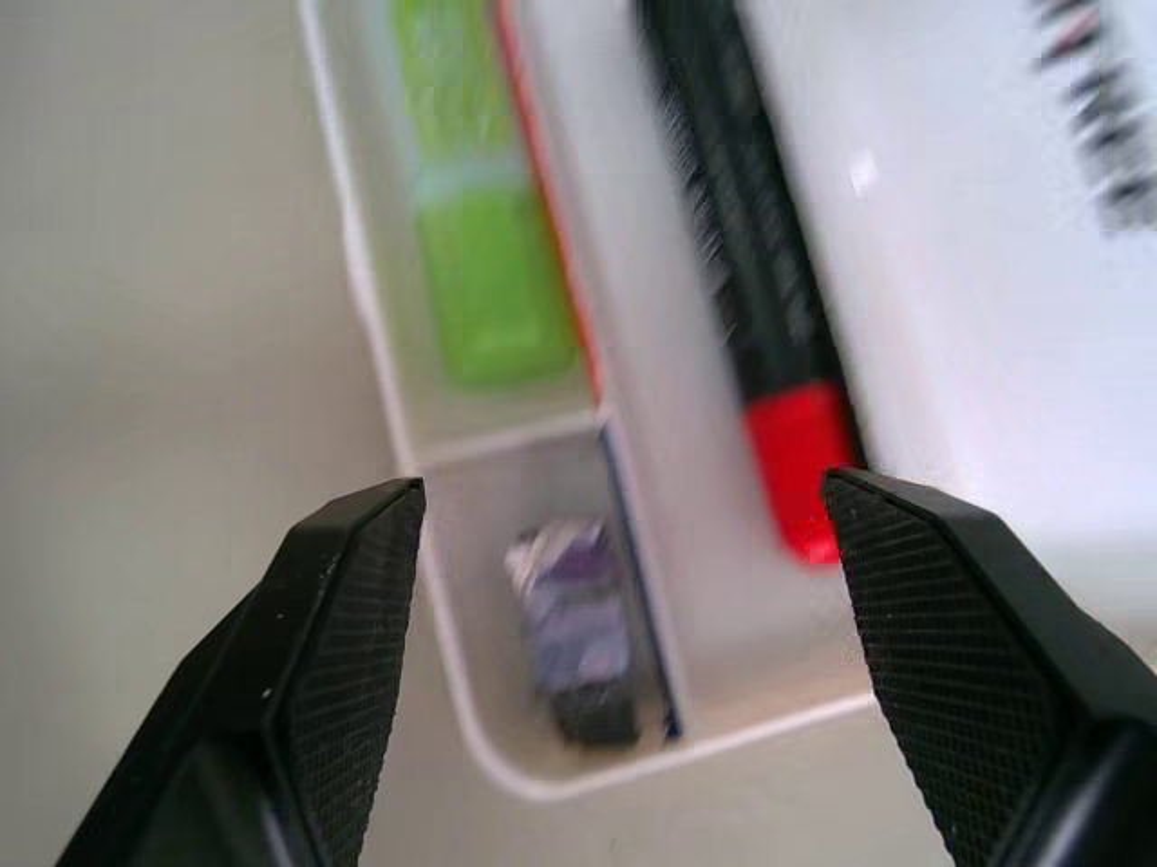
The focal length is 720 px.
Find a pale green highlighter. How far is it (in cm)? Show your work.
Position in the image: (489, 244)
Endpoints: (414, 201), (530, 175)
Size in pixels = √((530 − 414)² + (201 − 175)²) = 119 px
True size ≈ 2.4 cm
Depth = focal length × true size ÷ size in pixels = 720 × 2.4 ÷ 119 = 14.5 cm
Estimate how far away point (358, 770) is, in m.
0.073
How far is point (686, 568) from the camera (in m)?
0.137
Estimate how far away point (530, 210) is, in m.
0.145
